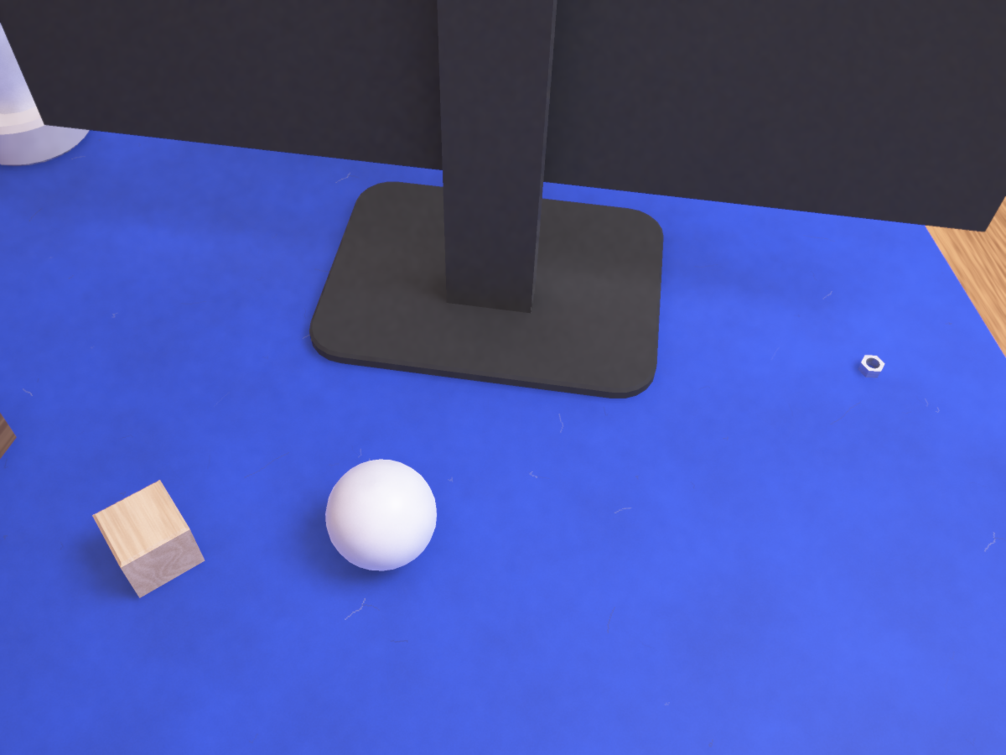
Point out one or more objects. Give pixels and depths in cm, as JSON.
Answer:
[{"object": "monitor", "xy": [532, 119], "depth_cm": 47.8}, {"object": "ball", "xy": [381, 515], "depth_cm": 44.6}]

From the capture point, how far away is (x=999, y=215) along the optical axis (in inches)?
65.74

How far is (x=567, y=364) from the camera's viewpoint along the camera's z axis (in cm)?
56.5

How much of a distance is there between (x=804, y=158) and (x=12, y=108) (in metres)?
0.550

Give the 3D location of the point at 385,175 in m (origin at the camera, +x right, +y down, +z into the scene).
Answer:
(-0.088, -0.151, 0.690)

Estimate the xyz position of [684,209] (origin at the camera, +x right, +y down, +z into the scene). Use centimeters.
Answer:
(13.3, -12.3, 67.4)

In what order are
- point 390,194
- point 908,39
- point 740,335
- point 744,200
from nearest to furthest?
point 908,39 → point 744,200 → point 740,335 → point 390,194

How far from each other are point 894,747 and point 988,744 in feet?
0.151

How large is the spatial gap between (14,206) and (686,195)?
47.2 centimetres

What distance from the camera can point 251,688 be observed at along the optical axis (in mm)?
445

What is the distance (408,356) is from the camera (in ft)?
1.856

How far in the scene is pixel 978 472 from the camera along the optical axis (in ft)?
1.754

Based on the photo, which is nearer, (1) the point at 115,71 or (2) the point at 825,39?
(2) the point at 825,39

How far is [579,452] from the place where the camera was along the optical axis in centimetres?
53.6

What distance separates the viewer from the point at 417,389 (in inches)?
22.14

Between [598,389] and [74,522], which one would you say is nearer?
[74,522]

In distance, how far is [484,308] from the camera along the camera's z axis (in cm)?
59.3

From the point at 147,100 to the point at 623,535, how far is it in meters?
0.371
